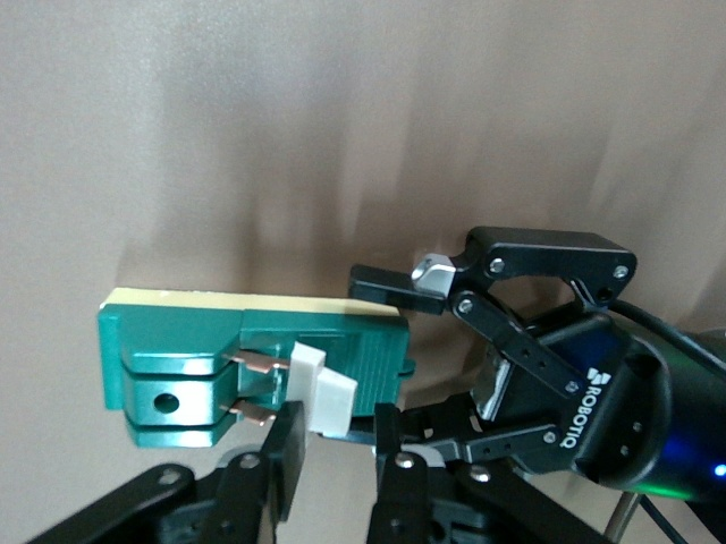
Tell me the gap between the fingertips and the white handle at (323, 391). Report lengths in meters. about 0.023 m
